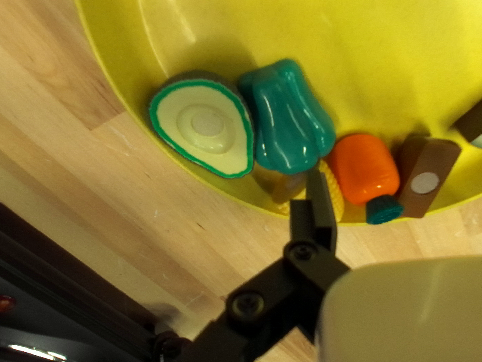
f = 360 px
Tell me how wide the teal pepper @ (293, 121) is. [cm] 3.8 cm, roughly.
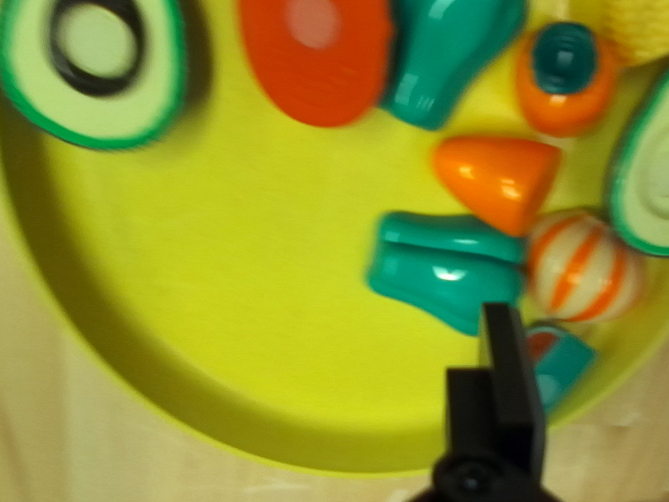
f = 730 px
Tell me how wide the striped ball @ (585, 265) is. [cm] 4.4 cm, roughly.
